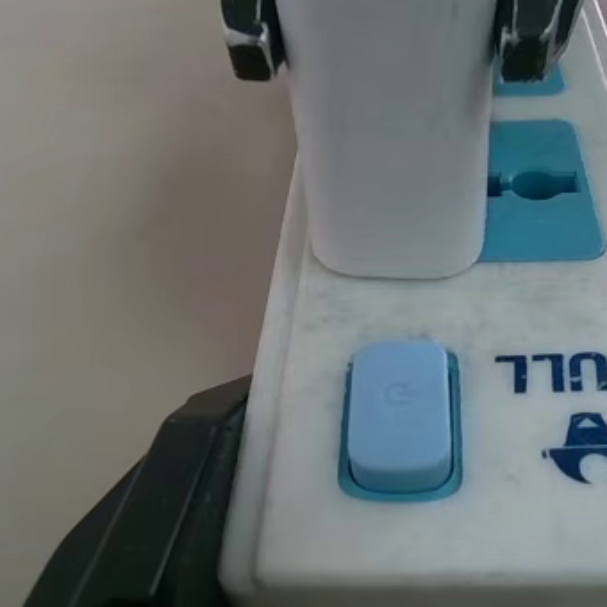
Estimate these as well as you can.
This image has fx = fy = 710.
Q1. Measure the width of the pale blue switch button at (400, 424) from the image. I need it in inches. Leave out the unit.
A1. 0.4

Q2. Give the depth of the blue socket panel at (545, 193) relative to the camera. I need it in inches. Leave out the unit.
A2. 4.3

Q3. What distance is the pale blue switch button at (400, 424) from the camera at in inches? Leave out the unit.
A3. 3.0

